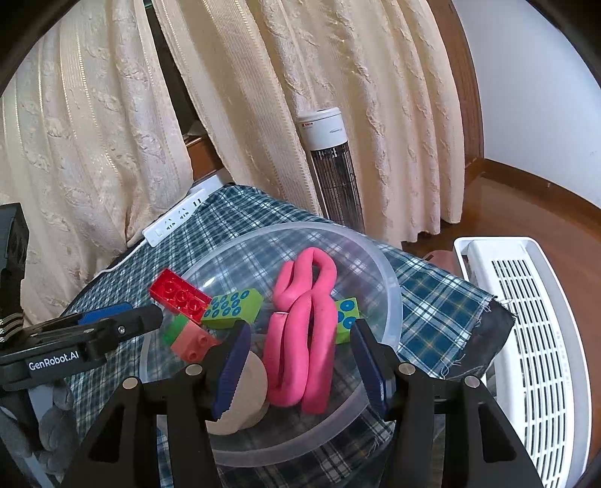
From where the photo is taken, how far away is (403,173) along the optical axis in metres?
0.903

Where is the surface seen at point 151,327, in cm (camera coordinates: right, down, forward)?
(-10.7, 4.5, 13.5)

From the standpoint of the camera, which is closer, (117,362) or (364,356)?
(364,356)

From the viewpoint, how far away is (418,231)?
1166 mm

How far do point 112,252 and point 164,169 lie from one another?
27.6 cm

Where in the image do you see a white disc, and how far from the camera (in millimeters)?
[247,398], 123 millimeters

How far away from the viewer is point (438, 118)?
80.9 cm

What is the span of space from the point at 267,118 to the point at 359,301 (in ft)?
1.545

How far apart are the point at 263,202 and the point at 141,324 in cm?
31.9

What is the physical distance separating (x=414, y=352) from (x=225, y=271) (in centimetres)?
21.7

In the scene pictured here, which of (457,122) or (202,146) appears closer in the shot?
(202,146)

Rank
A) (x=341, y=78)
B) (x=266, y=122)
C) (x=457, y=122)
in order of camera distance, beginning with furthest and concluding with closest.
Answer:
(x=457, y=122) > (x=341, y=78) > (x=266, y=122)

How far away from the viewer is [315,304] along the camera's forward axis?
0.483ft

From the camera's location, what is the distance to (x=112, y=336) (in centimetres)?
10.0

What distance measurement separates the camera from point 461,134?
2.824ft

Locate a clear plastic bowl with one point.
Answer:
(390, 285)

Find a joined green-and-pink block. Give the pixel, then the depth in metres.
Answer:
[187, 338], 0.162 metres

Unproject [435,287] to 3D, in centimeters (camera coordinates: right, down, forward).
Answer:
(10.5, 1.8, 16.1)

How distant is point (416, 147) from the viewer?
2.784ft

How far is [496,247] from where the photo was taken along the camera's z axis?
0.312 metres

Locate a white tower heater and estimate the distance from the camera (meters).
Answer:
(331,169), 0.588 meters
